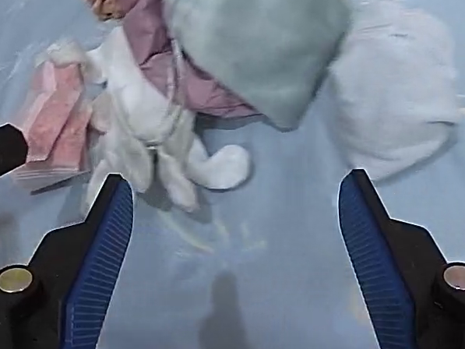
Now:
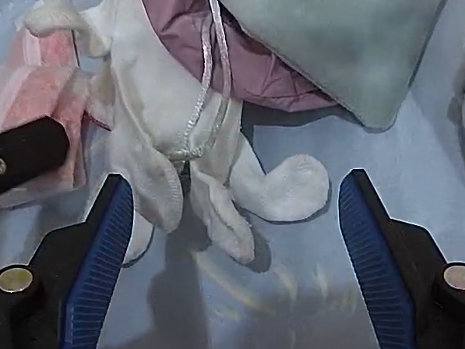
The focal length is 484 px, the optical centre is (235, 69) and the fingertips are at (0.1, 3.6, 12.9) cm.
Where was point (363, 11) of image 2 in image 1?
[273, 49]
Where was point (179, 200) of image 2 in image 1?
[150, 172]
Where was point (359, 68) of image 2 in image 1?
[271, 87]
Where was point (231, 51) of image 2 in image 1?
[187, 77]
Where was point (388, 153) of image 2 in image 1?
[292, 145]
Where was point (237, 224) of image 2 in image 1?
[188, 187]
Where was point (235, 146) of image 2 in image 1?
[189, 139]
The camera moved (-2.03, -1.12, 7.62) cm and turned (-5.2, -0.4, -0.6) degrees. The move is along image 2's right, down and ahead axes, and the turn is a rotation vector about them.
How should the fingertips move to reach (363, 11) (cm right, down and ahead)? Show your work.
Same point in image 1: (273, 49)
Lens distortion: small
Corrected for the turn = (273, 49) rotated by (5.2, 0.4, 0.6) degrees = (277, 5)
Disparity in x = 277 - 363 = -86 px
Pixels from centre = 277 - 235 = 42 px
Depth = (focal length × move right - pixels from centre × move ahead) / disparity = (484 × (-2.03) - 42 × 7.62) / (-86) = (-982.52 - 320.04) / (-86) = -1302.56 / (-86) = 15.1 cm
Right of the camera = (x - centre x) × depth / focal length = (363 - 235) × 15.1 / 484 = 4.0 cm
Down from the camera = (y - centre y) × depth / focal length = (11 - 69) × 15.1 / 484 = -1.8 cm
From the fingertips = (right, down, depth) - fingertips = (4.0, -1.8, 15.1) - (0.1, 3.6, 12.9) = (3.9, -5.4, 2.2) cm
Is that point where the fingertips would close? no
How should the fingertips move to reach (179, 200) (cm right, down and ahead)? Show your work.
Same point in image 1: (150, 172)
Lens distortion: small
Corrected for the turn = (150, 172) rotated by (5.2, 0.4, 0.6) degrees = (154, 126)
Disparity in y = 126 - 200 = -74 px
Pixels from centre = 126 - 69 = 57 px
Depth = (focal length × move down - pixels from centre × move ahead) / disparity = (484 × (-1.12) - 57 × 7.62) / (-74) = (-542.08 - 434.34) / (-74) = -976.42 / (-74) = 13.2 cm
Right of the camera = (x - centre x) × depth / focal length = (179 - 235) × 13.2 / 484 = -1.5 cm
Down from the camera = (y - centre y) × depth / focal length = (200 - 69) × 13.2 / 484 = 3.6 cm
From the fingertips = (right, down, depth) - fingertips = (-1.5, 3.6, 13.2) - (0.1, 3.6, 12.9) = (-1.6, 0.0, 0.3) cm
Is that point where the fingertips would close? yes
